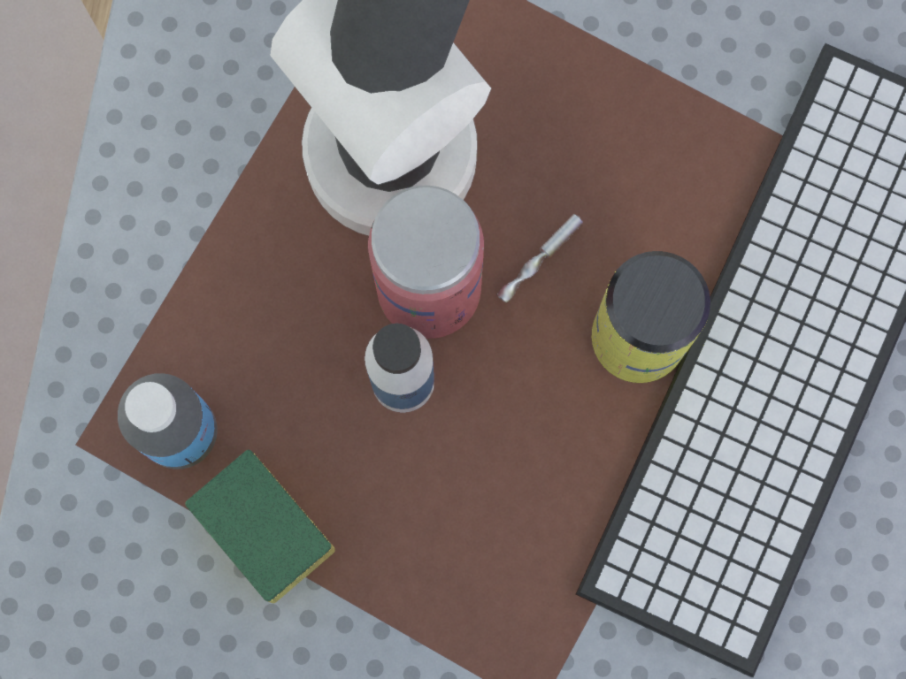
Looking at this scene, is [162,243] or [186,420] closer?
[186,420]

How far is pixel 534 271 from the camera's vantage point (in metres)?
1.169

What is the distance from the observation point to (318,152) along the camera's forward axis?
1156mm

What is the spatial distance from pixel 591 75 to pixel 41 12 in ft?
2.523

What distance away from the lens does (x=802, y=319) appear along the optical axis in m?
1.154

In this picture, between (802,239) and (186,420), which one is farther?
(802,239)

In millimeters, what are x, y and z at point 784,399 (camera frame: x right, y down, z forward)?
(228, 41, 1140)

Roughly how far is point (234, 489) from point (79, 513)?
4.68 inches

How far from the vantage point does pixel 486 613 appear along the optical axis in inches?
44.45

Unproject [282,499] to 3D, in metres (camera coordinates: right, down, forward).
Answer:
(-0.113, 0.107, 1.105)

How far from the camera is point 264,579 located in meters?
1.095

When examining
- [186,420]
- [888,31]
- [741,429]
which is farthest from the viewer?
[888,31]

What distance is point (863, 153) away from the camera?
3.850 ft

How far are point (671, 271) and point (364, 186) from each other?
0.233m

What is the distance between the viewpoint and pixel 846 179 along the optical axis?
1.170 metres

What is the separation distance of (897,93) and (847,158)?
6.1cm

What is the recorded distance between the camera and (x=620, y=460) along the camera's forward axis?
1.149 m
